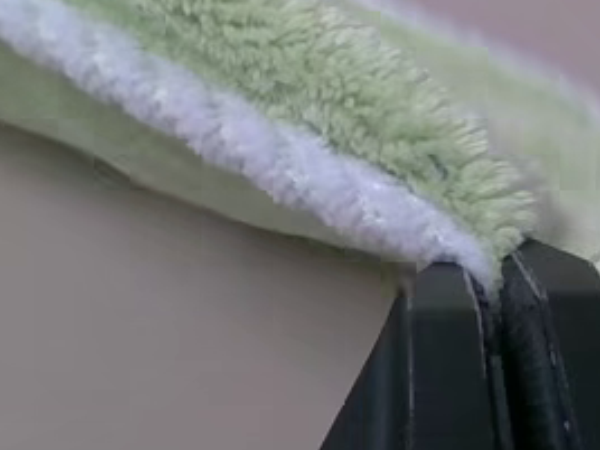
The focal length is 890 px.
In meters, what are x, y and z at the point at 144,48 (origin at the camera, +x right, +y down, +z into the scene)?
(-0.019, -0.022, 0.111)

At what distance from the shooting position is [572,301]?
7.4 cm

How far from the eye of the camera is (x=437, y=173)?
96mm

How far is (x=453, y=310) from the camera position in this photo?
0.076m

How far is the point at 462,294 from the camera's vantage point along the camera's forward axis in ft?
0.262

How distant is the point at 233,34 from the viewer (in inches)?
4.29

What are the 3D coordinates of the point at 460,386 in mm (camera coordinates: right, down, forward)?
(12, 12, 68)

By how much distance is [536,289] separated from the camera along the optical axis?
3.05 inches

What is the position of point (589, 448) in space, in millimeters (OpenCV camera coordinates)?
(21, 16, 61)

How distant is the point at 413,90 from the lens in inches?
3.96

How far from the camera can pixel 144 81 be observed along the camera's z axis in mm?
107

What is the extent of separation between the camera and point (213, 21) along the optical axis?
11.1cm
